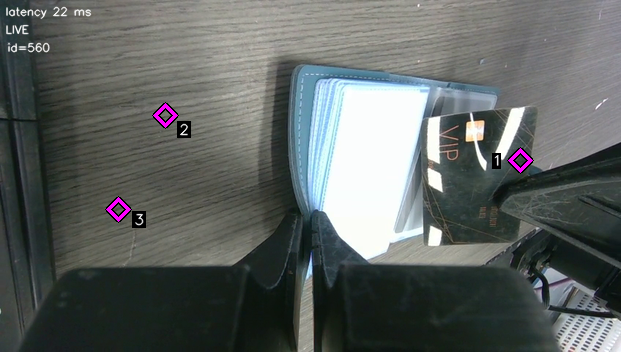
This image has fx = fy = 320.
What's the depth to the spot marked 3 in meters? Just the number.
0.111
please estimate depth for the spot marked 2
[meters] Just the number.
0.107
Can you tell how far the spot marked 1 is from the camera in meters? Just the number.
0.169
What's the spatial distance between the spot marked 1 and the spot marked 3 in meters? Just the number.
0.191
